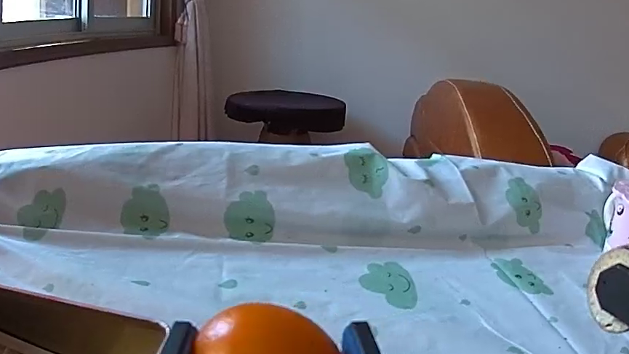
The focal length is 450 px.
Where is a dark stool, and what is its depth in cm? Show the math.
Location: (288, 116)
Edge pixels: (226, 113), (344, 119)
Size in pixels = √((344 - 226)² + (119 - 113)²) = 118 px
Real size ≈ 56.0 cm
Depth = focal length × real size / size in pixels = 450 × 56.0 / 118 = 213.6 cm
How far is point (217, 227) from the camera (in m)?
0.380
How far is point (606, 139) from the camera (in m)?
2.051
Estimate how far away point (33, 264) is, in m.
0.308
